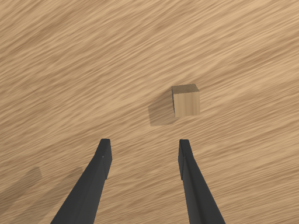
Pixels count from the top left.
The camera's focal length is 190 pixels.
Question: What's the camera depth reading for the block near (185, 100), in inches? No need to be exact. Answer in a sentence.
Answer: The distance between the lens and the block near (185, 100) is 9 inches.

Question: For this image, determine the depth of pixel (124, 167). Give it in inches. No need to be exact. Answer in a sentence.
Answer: Measured from the camera, pixel (124, 167) is 12 inches away.

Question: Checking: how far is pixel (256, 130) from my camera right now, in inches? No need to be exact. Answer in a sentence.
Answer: Relative to the camera, pixel (256, 130) sits at a depth of 11 inches.

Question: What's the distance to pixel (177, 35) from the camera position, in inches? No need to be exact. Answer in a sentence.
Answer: The camera sees pixel (177, 35) at a depth of 9 inches.

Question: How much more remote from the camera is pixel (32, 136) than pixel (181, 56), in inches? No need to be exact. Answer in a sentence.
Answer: Pixel (32, 136) sits deeper in the scene than pixel (181, 56), by 2 inches.

